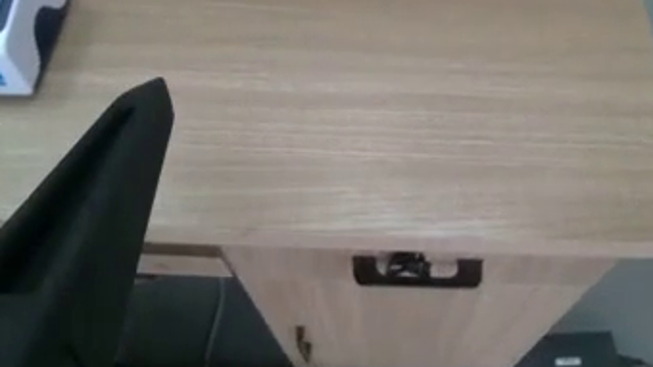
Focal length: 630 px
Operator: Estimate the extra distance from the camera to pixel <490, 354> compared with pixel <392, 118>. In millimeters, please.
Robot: 380 mm
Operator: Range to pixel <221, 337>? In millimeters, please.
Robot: 1095 mm
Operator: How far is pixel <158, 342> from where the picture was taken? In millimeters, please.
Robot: 1100 mm
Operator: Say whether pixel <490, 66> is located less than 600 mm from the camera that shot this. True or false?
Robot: true
